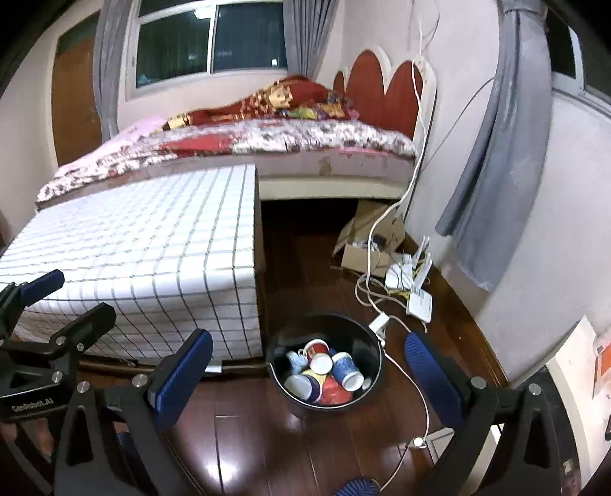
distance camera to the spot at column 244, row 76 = 62.7 inches.
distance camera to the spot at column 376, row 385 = 15.7 inches.
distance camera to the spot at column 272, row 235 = 46.3 inches.
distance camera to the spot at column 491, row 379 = 22.6 inches.
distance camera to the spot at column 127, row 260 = 13.4 inches.
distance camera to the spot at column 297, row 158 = 32.2 inches.
